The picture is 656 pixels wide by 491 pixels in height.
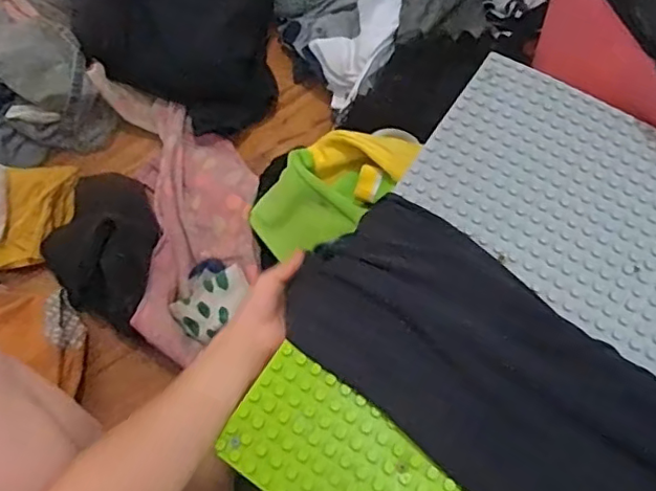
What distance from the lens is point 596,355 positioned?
531 millimetres

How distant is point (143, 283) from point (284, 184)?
24.0cm

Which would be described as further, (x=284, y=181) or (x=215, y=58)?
(x=215, y=58)

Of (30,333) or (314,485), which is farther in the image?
(30,333)

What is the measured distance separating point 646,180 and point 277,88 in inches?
24.08

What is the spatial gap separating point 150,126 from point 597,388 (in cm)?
75.1

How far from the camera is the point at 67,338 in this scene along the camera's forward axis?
83.0 centimetres

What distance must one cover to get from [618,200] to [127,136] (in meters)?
0.753

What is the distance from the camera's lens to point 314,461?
51.8cm

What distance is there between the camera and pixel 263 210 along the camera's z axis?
800 millimetres

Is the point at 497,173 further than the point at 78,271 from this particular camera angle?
No

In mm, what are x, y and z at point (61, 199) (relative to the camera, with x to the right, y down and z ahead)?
(-395, -71, 906)

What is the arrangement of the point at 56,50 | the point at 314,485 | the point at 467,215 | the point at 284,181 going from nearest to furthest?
the point at 314,485
the point at 467,215
the point at 284,181
the point at 56,50

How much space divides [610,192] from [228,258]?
0.484m

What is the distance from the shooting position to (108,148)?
99.4 cm

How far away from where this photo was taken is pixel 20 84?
2.934 feet

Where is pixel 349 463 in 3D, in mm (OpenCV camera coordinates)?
(18, 180, 517)

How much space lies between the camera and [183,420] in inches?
19.98

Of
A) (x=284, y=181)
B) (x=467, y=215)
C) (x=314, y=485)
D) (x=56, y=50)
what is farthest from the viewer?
(x=56, y=50)

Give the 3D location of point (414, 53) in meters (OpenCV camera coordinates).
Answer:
(0.130, -0.290, 0.891)

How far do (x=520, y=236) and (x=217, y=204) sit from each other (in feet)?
1.437

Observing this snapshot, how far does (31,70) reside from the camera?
896mm

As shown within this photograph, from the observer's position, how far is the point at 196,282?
33.04 inches
